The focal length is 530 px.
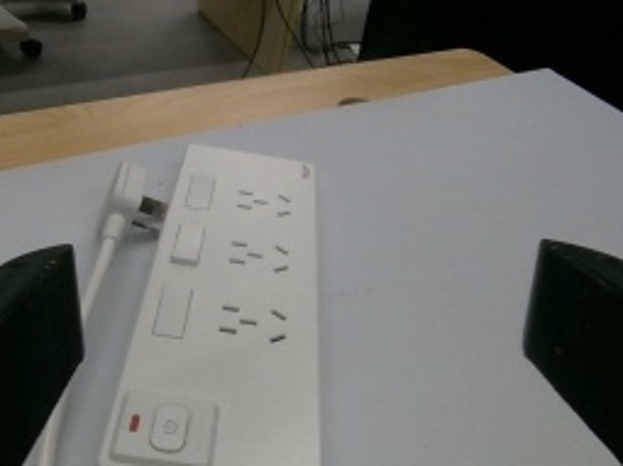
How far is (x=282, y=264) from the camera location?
27.9 cm

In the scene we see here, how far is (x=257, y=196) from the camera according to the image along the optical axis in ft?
1.030

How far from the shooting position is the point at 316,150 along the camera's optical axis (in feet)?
1.338

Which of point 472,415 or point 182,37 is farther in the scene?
point 182,37

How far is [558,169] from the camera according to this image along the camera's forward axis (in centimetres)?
46.2

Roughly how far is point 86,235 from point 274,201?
11.2cm

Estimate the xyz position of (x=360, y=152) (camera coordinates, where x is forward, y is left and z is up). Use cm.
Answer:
(41.8, -3.6, 6.2)

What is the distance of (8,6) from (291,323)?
2.085 meters

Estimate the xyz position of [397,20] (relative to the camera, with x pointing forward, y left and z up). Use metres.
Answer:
(1.386, -0.213, 0.541)

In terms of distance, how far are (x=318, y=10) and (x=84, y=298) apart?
5.910 ft

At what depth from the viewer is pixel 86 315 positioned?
0.234 m

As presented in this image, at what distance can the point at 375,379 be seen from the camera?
0.271 metres

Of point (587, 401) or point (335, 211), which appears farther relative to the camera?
point (335, 211)

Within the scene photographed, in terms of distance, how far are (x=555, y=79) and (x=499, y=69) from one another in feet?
0.218

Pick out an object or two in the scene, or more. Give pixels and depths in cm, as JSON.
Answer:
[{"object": "strip", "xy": [230, 311], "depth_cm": 25.1}]

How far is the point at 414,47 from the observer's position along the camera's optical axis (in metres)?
1.376

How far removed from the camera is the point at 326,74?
549 millimetres

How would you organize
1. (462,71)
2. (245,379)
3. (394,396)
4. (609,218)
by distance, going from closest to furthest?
(245,379) → (394,396) → (609,218) → (462,71)
